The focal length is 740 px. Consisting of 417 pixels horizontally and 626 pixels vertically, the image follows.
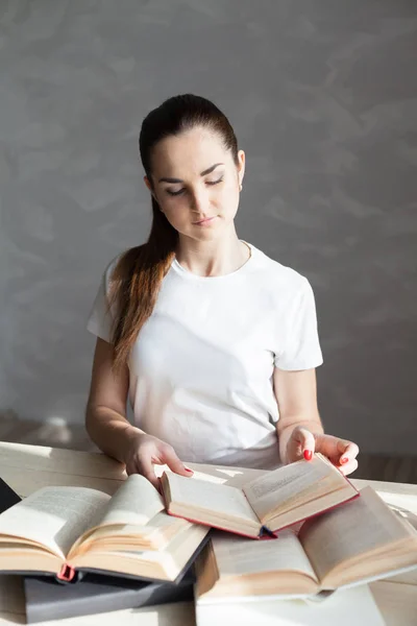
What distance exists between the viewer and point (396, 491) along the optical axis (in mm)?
1204

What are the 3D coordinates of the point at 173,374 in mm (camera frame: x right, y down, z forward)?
(-68, 119, 1447)

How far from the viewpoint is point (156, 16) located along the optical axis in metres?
3.17

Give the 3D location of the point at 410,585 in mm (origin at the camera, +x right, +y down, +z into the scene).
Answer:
(246, 332, 905)

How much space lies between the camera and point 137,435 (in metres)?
1.25

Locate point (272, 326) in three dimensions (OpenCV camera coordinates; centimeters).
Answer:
(13, 3, 146)

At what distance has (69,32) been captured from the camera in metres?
3.30

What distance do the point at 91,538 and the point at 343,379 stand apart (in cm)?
248

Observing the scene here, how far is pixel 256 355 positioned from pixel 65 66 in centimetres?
234

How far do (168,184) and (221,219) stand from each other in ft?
0.39

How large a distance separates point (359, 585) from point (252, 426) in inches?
25.4

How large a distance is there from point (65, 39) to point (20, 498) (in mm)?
2675

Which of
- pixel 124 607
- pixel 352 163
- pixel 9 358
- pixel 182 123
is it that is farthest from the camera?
pixel 9 358

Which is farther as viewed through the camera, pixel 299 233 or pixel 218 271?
pixel 299 233

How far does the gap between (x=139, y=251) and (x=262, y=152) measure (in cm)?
170

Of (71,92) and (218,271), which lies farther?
(71,92)

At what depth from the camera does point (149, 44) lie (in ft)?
10.5

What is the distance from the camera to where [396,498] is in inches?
46.4

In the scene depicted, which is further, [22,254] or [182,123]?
[22,254]

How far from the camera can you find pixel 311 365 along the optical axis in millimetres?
1471

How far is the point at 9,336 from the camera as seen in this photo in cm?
365

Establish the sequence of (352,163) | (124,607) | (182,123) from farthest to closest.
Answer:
(352,163) → (182,123) → (124,607)

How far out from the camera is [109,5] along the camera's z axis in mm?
3230
